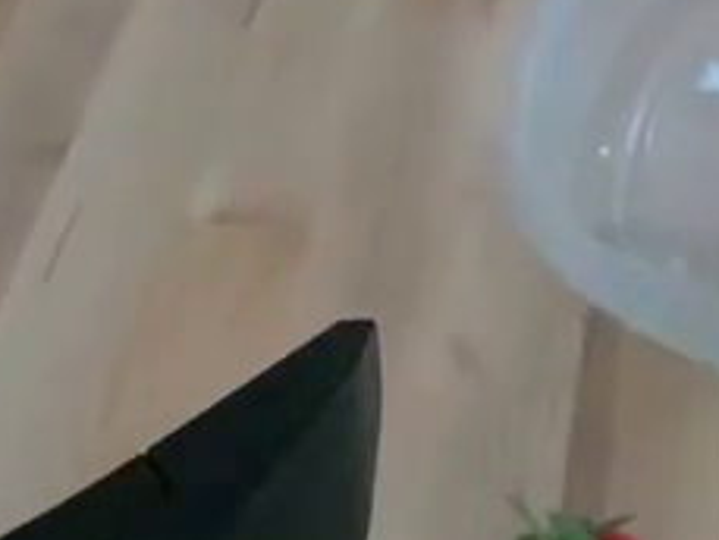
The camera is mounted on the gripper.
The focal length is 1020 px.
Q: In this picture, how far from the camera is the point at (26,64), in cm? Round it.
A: about 38 centimetres
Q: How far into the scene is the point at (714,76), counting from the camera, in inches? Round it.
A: about 13 inches
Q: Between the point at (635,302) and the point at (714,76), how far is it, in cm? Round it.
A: about 11 centimetres
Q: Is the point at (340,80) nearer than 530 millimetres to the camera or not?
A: yes
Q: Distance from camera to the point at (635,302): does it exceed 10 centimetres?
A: yes
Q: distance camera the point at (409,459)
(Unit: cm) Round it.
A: about 29 centimetres
